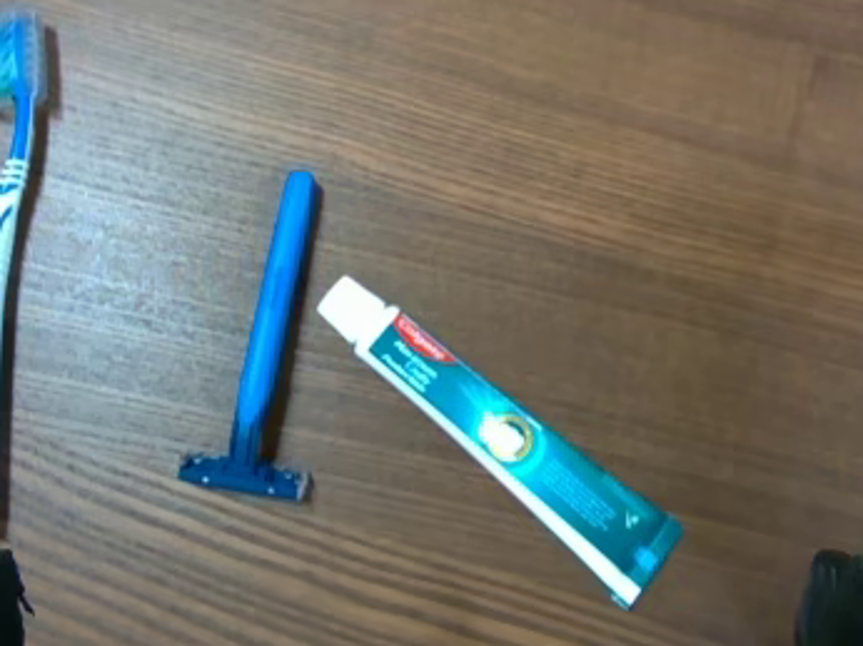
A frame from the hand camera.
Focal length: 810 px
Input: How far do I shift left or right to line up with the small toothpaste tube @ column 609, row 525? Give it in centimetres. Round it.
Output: Close to 7 centimetres right.
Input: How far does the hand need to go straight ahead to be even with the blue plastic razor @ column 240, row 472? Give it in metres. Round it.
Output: Around 0.15 metres forward.
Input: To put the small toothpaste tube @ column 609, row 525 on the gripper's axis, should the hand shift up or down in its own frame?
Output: It's down in the gripper's frame.
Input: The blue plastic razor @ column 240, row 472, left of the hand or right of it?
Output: From what I can see, left.
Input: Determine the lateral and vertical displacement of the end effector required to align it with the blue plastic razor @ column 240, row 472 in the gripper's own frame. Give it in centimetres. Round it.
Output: You'd move 6 centimetres left and 10 centimetres down.
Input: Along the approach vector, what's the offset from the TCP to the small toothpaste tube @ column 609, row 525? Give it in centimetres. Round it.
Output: It's 14 centimetres.
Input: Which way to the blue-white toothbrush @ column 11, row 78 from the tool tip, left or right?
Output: That's left.
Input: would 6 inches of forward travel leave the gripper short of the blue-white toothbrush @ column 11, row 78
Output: Yes.
